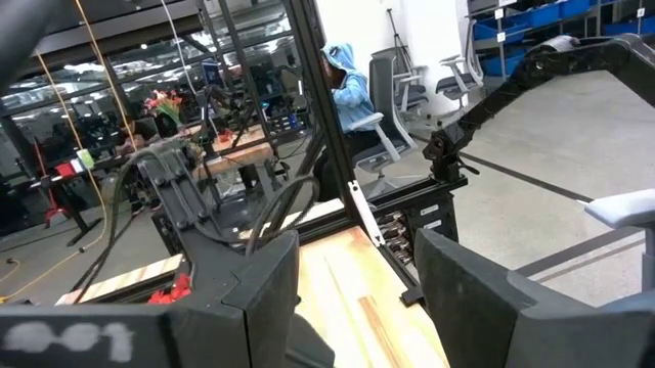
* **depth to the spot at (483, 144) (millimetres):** 3306
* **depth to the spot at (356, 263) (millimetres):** 627
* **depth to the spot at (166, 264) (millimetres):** 837
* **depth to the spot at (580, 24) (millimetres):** 4597
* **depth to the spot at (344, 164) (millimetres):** 702
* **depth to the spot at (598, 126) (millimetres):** 2939
